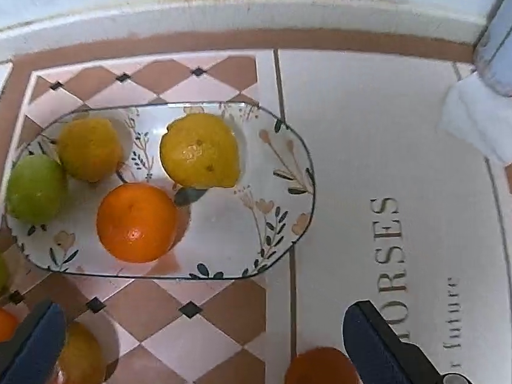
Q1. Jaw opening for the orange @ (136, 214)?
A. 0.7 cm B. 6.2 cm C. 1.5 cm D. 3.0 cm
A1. B

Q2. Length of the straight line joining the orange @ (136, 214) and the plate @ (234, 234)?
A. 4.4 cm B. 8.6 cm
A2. B

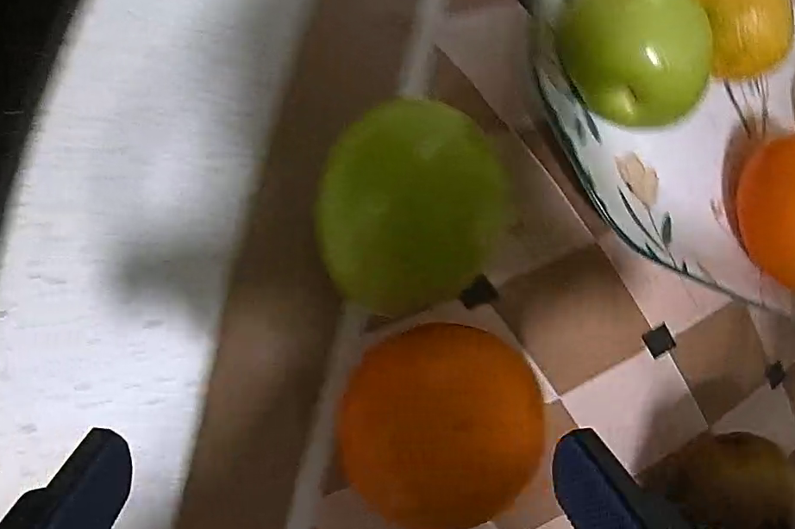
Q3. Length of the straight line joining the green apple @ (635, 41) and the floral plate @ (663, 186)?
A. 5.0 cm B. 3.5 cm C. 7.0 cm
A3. C

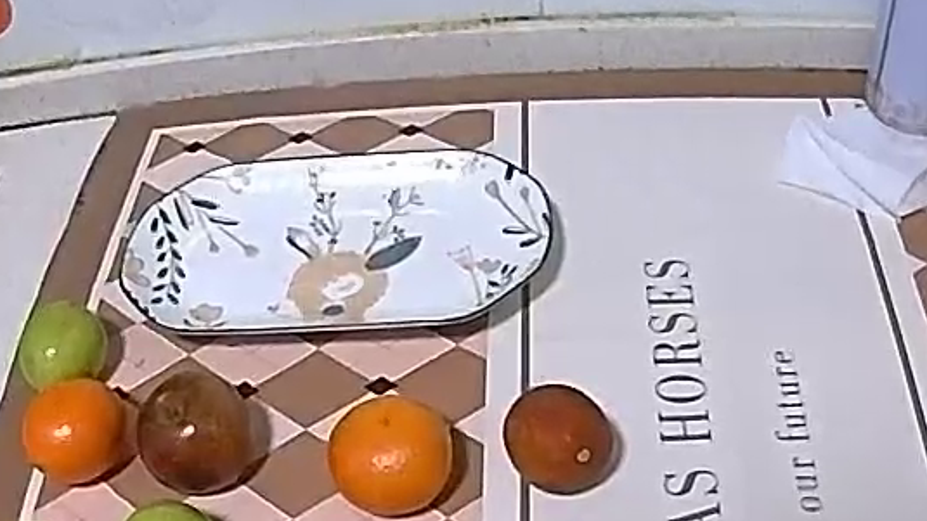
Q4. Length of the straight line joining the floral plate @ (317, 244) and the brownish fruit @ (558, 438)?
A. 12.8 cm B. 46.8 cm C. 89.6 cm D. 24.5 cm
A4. D

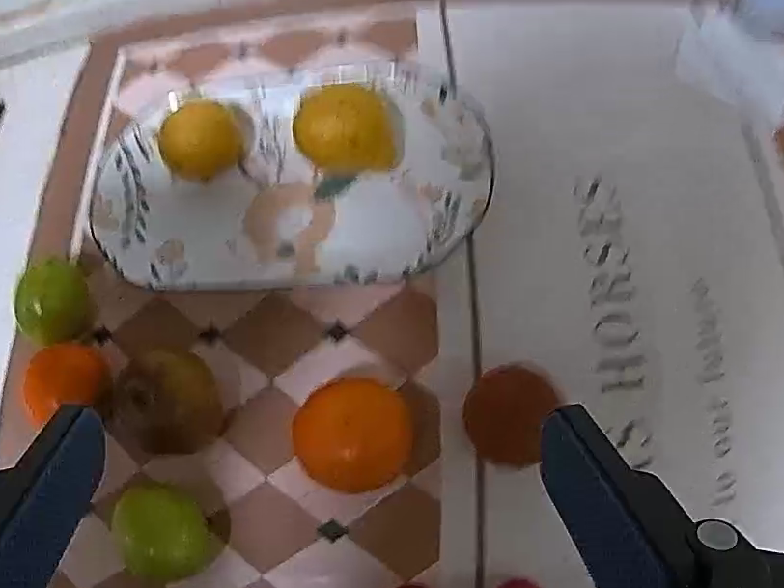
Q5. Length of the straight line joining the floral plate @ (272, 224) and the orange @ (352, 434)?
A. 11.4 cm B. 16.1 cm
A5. B

